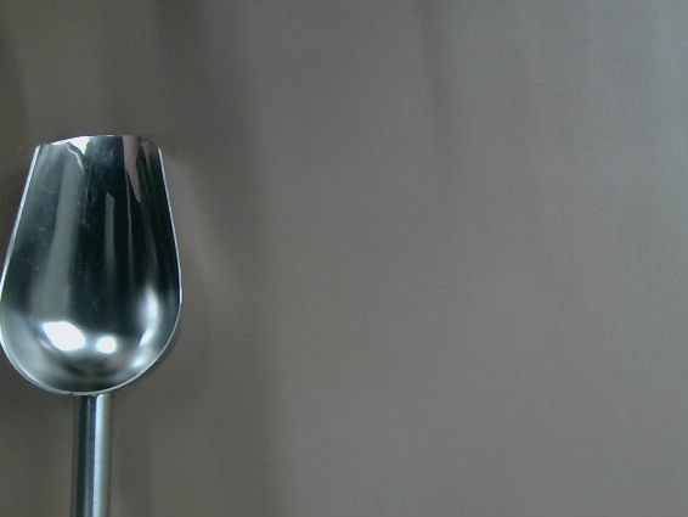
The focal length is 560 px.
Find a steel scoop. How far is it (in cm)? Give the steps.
Pixel: (91, 267)
Endpoints: (6, 357), (162, 357)
Span in pixels = 162 - 6 = 156 px
Physical span ≈ 8.0 cm
Depth = focal length * physical span / span in pixels = 560 * 8.0 / 156 = 28.7 cm
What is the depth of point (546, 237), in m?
0.347
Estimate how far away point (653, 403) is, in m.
0.354
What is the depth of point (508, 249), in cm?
34.7
